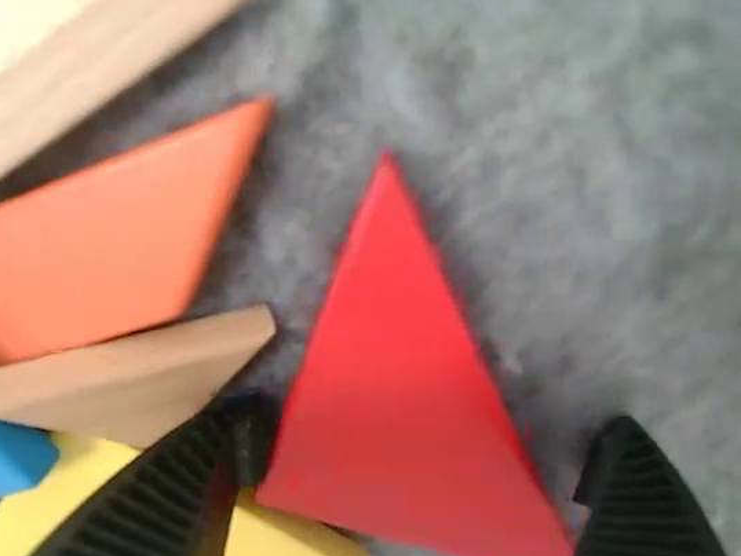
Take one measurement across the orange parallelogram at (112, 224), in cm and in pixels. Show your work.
Physical size ≈ 2.5 cm
Endpoints: (89, 167), (153, 325)
Size in the image = √((153 - 89)² + (325 - 167)²) = 170 px
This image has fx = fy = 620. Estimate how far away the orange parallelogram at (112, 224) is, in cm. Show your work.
Distance = focal length × physical size / size in the image = 620 × 2.5 / 170 = 9.1 cm
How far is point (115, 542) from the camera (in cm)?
8.4
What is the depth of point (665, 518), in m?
0.09
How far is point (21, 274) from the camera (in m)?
0.10
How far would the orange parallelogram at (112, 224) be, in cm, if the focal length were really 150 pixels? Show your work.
Distance = focal length × physical size / size in the image = 150 × 2.5 / 170 = 2.2 cm
